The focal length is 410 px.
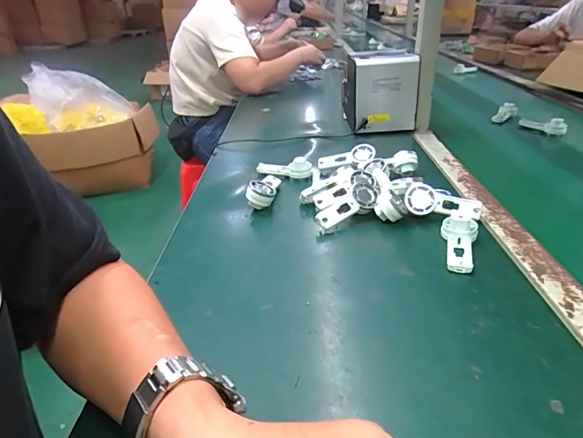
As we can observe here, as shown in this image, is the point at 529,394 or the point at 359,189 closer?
the point at 529,394

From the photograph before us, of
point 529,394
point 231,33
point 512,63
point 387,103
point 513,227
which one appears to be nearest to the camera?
point 529,394

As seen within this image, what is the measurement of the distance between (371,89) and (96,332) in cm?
68.3

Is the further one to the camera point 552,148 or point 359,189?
point 552,148

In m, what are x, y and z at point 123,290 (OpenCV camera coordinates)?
(-0.133, 0.057, 0.325)

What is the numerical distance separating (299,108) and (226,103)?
0.842 ft

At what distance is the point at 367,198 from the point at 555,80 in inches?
38.38

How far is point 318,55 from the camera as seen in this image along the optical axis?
143.8 centimetres

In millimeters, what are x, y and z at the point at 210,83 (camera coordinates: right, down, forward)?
(-269, -452, 1367)

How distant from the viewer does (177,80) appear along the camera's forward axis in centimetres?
137.5

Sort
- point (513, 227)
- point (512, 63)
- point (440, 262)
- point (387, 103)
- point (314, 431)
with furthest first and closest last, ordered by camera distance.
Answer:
point (512, 63) → point (387, 103) → point (513, 227) → point (440, 262) → point (314, 431)

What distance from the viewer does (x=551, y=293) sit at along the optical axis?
39.3 cm

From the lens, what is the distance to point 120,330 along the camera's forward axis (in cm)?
28.7

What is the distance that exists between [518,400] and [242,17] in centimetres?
138.1

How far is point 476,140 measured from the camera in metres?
0.861

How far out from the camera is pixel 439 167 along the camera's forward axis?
69.3 cm

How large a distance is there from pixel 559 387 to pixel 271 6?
50.59 inches

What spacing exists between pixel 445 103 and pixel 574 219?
0.651m

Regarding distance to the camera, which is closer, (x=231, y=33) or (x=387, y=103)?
(x=387, y=103)

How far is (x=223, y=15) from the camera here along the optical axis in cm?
125.7

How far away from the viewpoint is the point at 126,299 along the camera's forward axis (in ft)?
1.035

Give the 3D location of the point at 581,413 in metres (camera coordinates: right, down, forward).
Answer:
(0.201, 0.134, 0.284)

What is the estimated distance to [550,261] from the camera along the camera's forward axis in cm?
43.7
